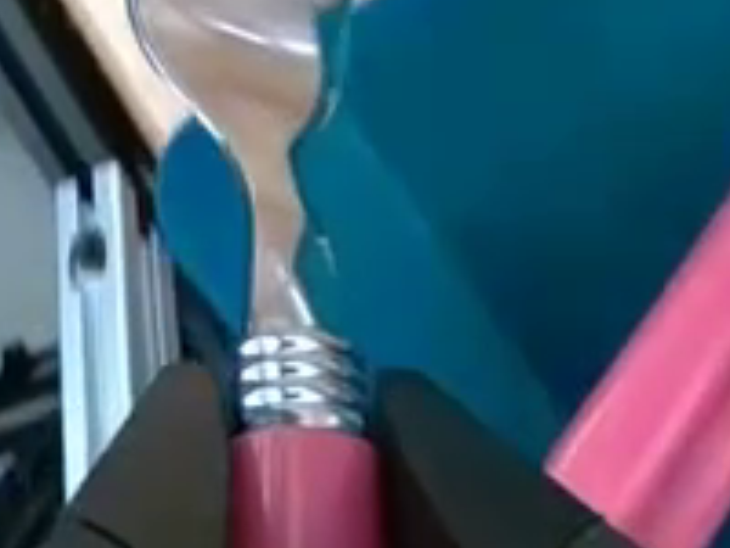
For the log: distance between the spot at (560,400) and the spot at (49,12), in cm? 14.1 cm
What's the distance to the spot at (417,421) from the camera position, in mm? 92 mm
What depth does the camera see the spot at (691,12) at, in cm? 22.1 cm
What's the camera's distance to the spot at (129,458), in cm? 8.3 cm
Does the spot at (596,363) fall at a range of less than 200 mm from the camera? No
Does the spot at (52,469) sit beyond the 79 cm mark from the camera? No
